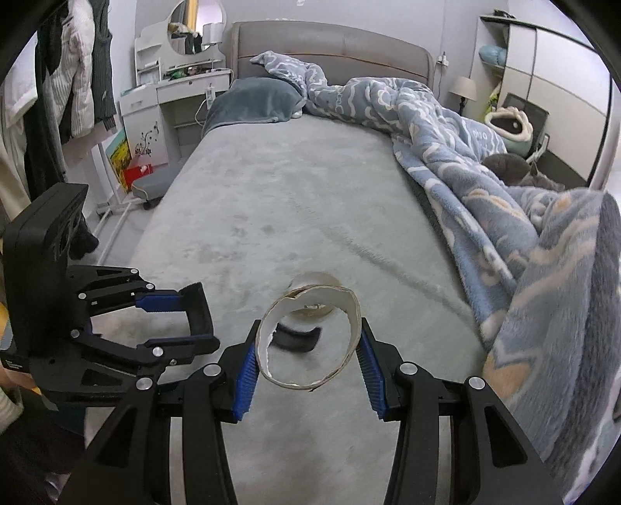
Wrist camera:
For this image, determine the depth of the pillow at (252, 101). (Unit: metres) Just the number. 0.788
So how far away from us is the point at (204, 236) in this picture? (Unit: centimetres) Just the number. 30.5
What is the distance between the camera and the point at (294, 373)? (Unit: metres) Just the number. 0.187
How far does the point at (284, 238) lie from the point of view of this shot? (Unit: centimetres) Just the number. 30.8
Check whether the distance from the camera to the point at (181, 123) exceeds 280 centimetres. No.
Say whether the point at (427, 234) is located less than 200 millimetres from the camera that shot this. No.
